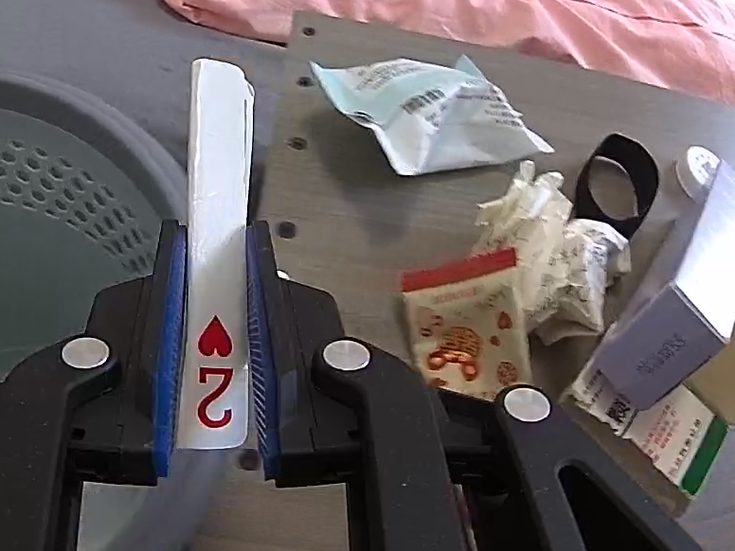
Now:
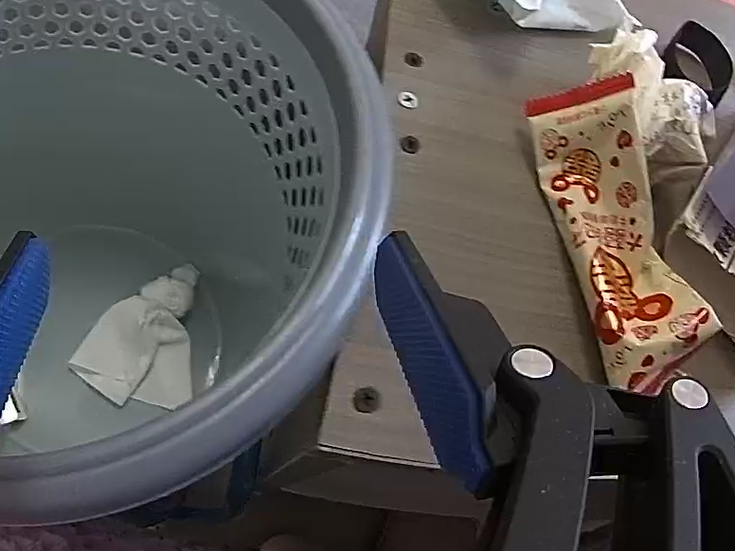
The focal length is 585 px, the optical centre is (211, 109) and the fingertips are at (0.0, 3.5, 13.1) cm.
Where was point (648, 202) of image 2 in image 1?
[528, 380]
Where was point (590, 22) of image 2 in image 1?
[493, 155]
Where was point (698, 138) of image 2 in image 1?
[597, 299]
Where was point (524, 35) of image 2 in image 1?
[414, 183]
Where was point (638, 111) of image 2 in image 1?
[521, 288]
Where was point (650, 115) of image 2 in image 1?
[541, 281]
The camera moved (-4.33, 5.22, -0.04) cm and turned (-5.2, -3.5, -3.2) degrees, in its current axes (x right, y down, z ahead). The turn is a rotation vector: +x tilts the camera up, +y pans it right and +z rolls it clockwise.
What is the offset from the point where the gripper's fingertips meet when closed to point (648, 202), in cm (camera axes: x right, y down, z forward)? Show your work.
Same point in image 1: (528, 380)
Lens distortion: too large to triangulate
Depth ≈ 16.4 cm
Right of the camera ≈ 15.6 cm
Down from the camera ≈ 3.3 cm
Offset = (right, down, depth) - fingertips = (15.6, 3.3, 16.4) - (0.0, 3.5, 13.1) = (15.6, -0.2, 3.3) cm
Is that point where the fingertips would close? no
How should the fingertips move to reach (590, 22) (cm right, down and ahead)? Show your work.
Same point in image 1: (493, 155)
Lens distortion: too large to triangulate
Depth ≈ 25.2 cm
Right of the camera ≈ 19.5 cm
Down from the camera ≈ -4.5 cm
Offset = (right, down, depth) - fingertips = (19.5, -4.5, 25.2) - (0.0, 3.5, 13.1) = (19.5, -8.0, 12.1) cm
Is that point where the fingertips would close? no
